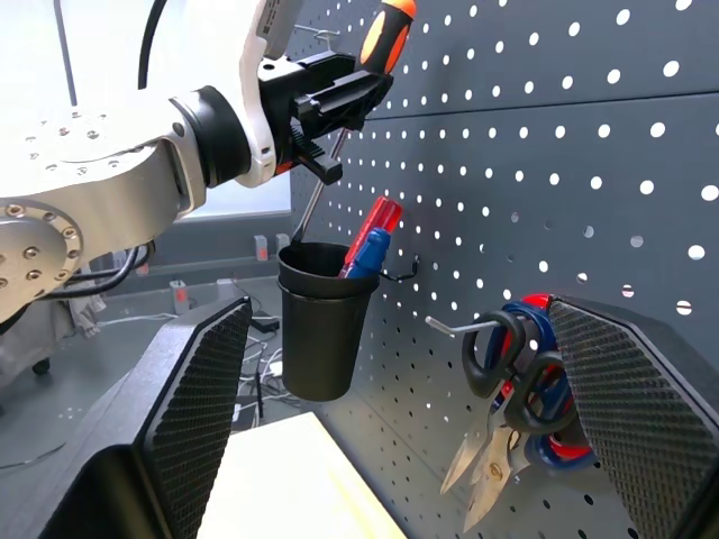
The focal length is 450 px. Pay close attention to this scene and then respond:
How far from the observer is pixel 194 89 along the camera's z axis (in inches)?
8.93

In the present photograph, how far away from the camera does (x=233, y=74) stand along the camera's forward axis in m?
0.221

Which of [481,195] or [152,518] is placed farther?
[481,195]

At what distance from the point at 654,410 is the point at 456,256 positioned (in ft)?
0.857

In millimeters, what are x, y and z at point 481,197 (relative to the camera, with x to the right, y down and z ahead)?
(83, -48, 295)

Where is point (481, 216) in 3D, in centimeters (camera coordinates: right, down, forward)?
(8.3, -3.6, 29.7)

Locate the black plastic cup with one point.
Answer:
(325, 319)

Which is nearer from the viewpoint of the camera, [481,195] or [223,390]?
[223,390]

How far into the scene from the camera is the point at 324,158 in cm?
26.1

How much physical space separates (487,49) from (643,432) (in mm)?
261

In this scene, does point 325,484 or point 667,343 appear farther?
point 325,484

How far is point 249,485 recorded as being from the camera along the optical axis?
511 millimetres

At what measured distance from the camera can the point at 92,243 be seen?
19.7cm

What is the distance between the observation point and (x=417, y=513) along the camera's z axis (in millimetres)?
481

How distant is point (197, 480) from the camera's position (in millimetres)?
73

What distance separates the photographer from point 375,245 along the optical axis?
308mm

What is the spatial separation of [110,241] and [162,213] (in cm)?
2.7

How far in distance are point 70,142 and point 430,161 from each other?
0.236 m
